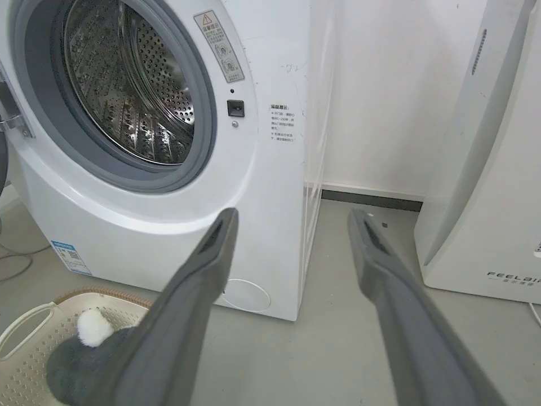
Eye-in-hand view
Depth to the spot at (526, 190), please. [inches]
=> 18.0 in
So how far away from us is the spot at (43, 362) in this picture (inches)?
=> 19.9 in
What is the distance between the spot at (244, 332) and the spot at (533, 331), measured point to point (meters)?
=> 0.665 m
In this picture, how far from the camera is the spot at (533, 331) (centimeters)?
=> 58.1 cm
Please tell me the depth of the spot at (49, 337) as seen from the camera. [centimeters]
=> 52.0 cm
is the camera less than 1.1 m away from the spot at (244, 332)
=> yes
